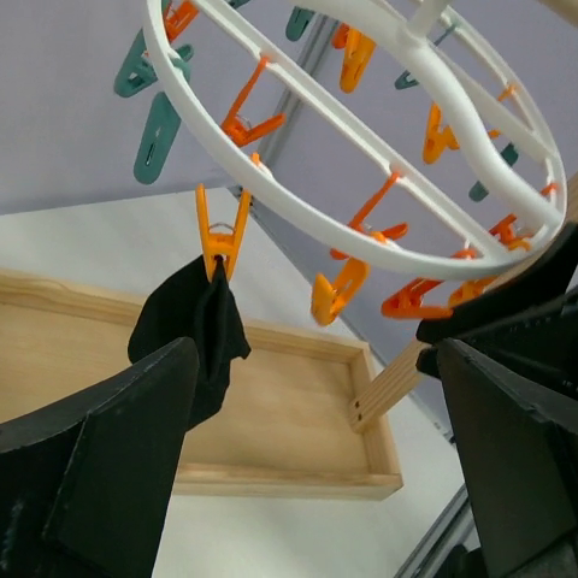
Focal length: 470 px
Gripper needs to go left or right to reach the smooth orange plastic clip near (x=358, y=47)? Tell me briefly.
I'd say right.

